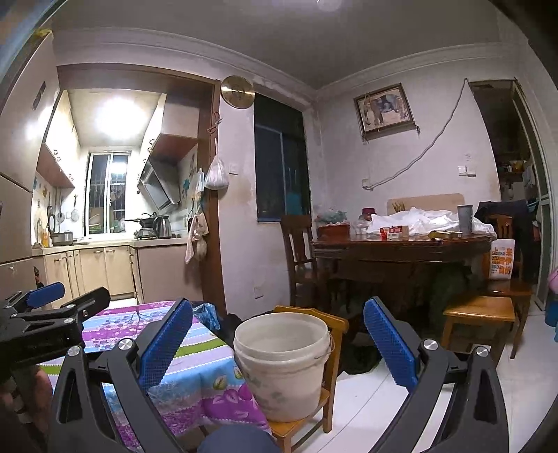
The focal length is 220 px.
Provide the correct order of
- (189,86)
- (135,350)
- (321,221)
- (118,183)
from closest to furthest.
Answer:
1. (135,350)
2. (189,86)
3. (321,221)
4. (118,183)

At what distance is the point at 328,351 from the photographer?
45.8 cm

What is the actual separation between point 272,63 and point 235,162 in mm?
1269

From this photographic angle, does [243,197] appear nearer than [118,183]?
Yes

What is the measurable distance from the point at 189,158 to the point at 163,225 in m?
0.702

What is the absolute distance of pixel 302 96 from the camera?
86.28 inches

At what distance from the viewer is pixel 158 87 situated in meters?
1.275

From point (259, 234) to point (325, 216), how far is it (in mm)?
754

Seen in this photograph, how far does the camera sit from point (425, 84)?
1301 millimetres

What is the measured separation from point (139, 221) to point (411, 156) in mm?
2901

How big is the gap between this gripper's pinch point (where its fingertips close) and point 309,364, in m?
0.384

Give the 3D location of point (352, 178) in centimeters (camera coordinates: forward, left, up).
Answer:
(211.1, -77.1, 63.8)

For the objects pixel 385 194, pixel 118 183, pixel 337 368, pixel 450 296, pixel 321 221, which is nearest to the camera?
pixel 337 368

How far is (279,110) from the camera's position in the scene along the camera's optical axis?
210.2cm

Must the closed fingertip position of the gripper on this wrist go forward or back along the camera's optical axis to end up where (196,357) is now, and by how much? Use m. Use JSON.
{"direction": "forward", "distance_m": 0.293}

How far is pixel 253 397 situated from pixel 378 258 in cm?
66.9

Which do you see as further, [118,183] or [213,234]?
[118,183]

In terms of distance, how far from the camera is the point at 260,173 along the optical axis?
184.8cm

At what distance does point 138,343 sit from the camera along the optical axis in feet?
0.235

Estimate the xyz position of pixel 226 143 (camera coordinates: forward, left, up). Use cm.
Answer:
(152.7, 40.7, 74.3)

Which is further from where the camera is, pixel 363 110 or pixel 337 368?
pixel 363 110

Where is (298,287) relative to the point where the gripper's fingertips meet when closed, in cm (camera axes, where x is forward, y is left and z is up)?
(183.1, -17.6, -41.6)

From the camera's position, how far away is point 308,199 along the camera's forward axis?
2357 mm

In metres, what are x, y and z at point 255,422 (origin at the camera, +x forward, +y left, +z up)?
(0.377, 0.057, -0.448)

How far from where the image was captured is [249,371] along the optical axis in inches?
16.58

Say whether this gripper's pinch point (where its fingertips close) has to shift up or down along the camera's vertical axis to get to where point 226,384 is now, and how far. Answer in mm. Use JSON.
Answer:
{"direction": "down", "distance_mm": 299}

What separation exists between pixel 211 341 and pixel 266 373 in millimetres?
186
